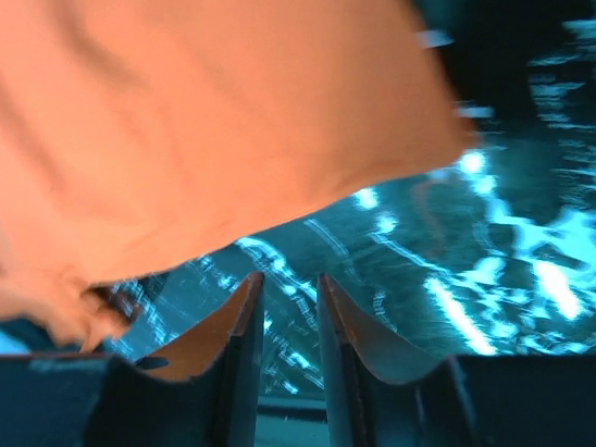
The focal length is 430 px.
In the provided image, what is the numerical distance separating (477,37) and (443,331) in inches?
5.47

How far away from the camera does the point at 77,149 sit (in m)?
0.23

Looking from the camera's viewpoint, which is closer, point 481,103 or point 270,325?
point 481,103

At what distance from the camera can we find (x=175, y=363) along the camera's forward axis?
0.240 ft

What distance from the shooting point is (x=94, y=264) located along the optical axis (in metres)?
0.33

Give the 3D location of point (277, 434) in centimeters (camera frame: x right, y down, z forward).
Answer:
(-2.1, 21.9, 43.7)

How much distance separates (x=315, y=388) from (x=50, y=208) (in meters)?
0.23

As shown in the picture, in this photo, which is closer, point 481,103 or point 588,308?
point 481,103

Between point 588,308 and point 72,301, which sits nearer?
point 588,308

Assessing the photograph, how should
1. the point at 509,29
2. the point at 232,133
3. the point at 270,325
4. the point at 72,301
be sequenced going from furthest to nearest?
the point at 72,301, the point at 270,325, the point at 232,133, the point at 509,29

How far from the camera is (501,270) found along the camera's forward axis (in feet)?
0.55

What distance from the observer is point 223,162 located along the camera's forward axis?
7.67 inches

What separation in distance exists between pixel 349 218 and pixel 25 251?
32.7 cm

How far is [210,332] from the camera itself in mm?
92

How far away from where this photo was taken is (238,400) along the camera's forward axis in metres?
0.09

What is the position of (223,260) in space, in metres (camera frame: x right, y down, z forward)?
(-0.046, 0.023, 0.261)

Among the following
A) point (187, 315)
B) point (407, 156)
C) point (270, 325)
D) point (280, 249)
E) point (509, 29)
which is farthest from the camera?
point (187, 315)

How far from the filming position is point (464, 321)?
19.6cm

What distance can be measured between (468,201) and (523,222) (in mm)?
20

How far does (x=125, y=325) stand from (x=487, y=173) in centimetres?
39.2

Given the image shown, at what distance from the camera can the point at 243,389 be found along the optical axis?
93mm

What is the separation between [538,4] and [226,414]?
11.9 centimetres

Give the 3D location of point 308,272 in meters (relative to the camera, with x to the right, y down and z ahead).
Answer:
(0.005, 0.026, 0.229)
